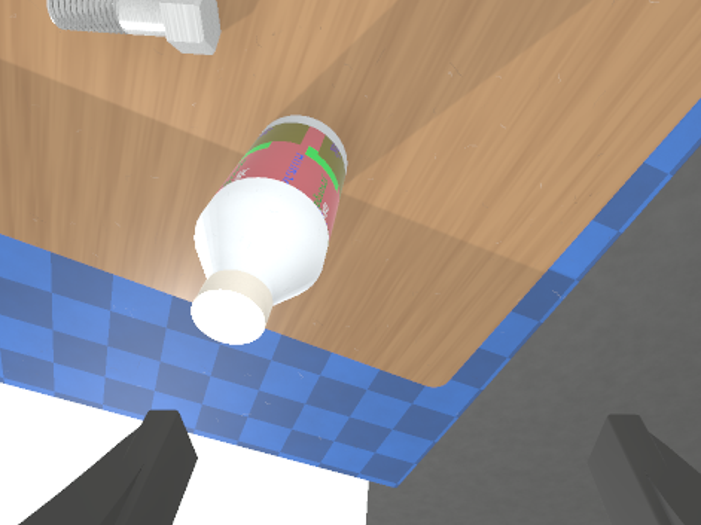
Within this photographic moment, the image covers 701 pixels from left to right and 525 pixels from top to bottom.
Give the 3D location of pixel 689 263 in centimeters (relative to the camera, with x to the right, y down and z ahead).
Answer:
(95.6, 0.4, 119.9)

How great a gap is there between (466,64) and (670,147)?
5.88 inches

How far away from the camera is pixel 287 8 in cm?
26.0

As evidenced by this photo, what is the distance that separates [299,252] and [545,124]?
187mm

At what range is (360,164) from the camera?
31.1 cm

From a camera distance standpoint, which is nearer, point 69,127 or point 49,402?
point 69,127

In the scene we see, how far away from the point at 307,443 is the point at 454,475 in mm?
1655

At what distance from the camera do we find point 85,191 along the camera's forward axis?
34.6 centimetres

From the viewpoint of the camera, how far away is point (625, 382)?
1.50m

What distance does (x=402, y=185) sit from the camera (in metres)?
0.32

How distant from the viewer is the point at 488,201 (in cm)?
31.7

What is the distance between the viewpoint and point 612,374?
1477 mm

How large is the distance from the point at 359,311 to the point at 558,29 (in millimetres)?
252

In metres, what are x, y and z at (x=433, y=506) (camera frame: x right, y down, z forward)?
(0.401, 1.156, 2.094)

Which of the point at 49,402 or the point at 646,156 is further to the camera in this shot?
the point at 49,402

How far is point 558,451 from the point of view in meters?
1.76

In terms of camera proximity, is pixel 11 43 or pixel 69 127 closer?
pixel 11 43
